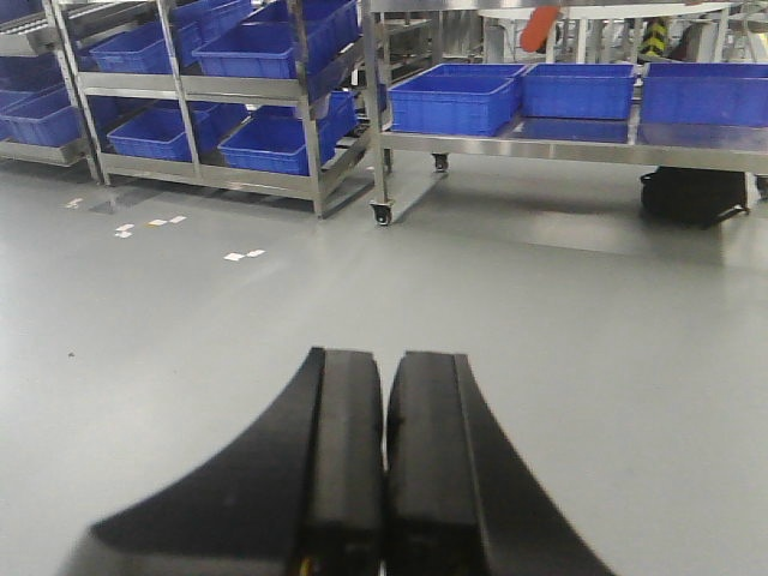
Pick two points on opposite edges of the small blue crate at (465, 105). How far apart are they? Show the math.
Actual size ~ 45.2 cm
Edge pixels: (393, 105), (511, 105)
Size in pixels = 511 - 393 = 118 px
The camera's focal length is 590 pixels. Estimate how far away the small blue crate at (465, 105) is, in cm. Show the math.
Depth = focal length * actual size / size in pixels = 590 * 45.2 / 118 = 226.0 cm
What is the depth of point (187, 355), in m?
1.677
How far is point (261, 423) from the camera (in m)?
0.098
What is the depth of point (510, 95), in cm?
226.8
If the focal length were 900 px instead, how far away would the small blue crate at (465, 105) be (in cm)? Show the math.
Depth = focal length * actual size / size in pixels = 900 * 45.2 / 118 = 344.7 cm
